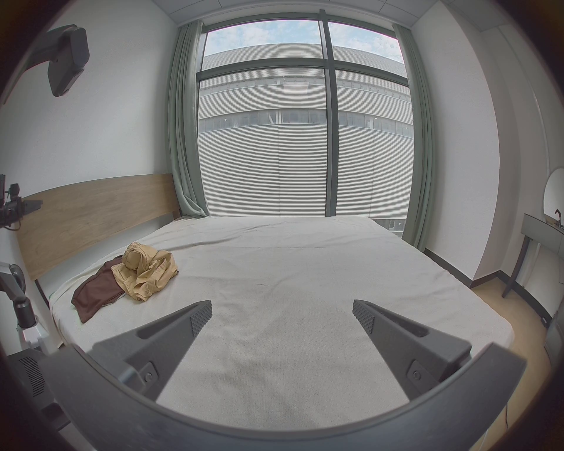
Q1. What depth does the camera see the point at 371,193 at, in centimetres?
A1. 139.8

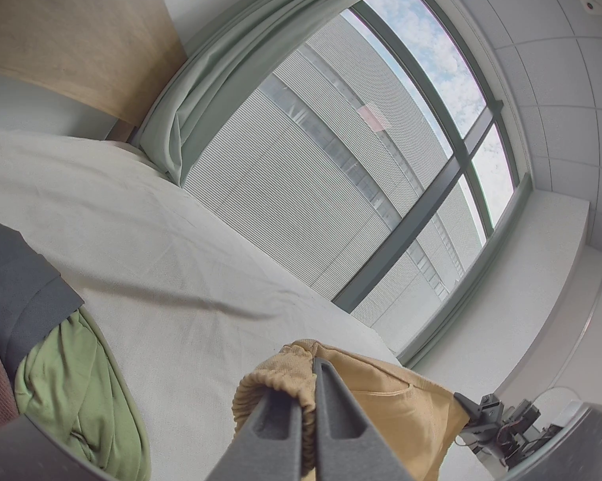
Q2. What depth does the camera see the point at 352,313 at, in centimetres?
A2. 138.8

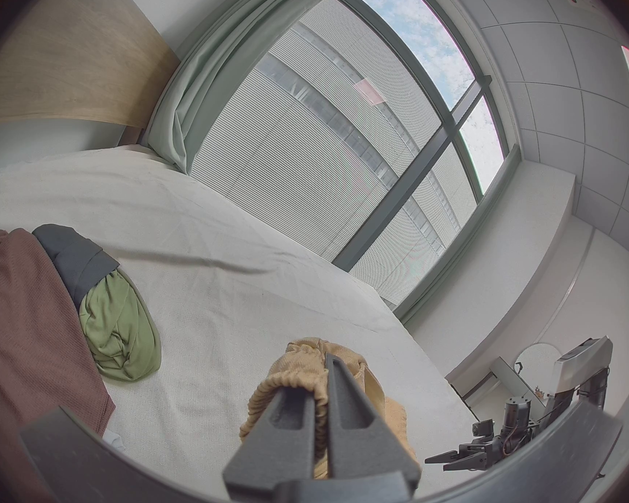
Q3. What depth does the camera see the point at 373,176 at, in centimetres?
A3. 134.7

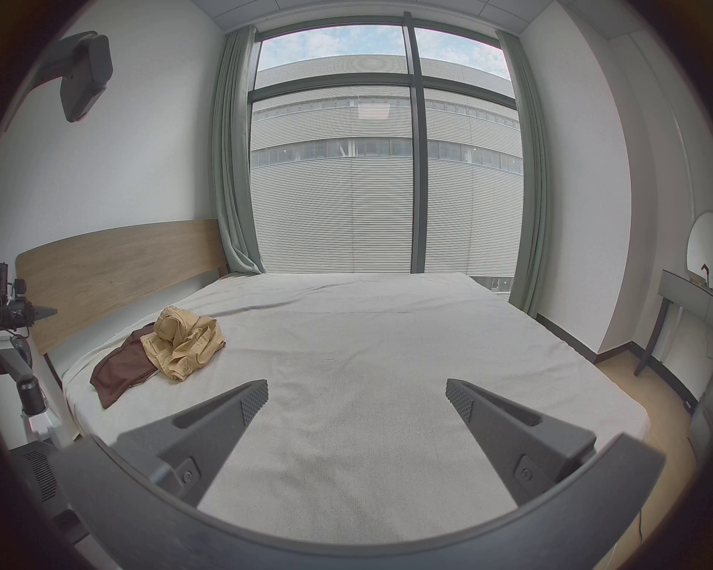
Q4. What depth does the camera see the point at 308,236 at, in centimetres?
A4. 149.2

